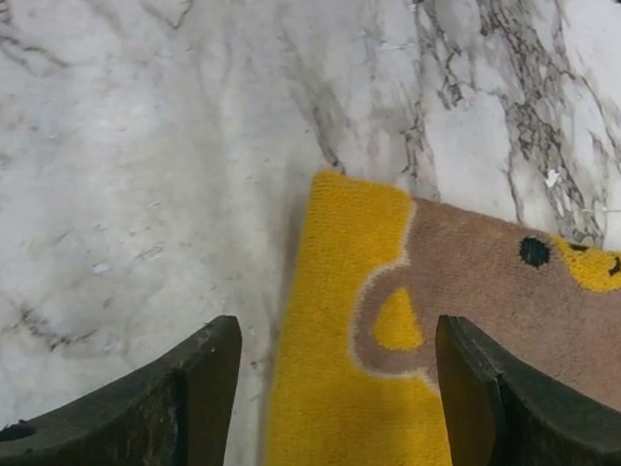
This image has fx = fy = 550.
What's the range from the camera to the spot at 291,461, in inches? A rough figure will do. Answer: The camera is 6 inches from the spot at 291,461.
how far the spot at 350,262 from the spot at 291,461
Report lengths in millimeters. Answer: 61 millimeters
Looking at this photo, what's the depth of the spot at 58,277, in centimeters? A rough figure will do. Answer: The camera is 16 centimeters from the spot at 58,277.
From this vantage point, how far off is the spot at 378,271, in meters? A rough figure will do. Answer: I'd say 0.17 meters.
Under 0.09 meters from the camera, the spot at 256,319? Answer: no
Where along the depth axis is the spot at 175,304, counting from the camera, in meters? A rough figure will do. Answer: Maybe 0.16 meters.
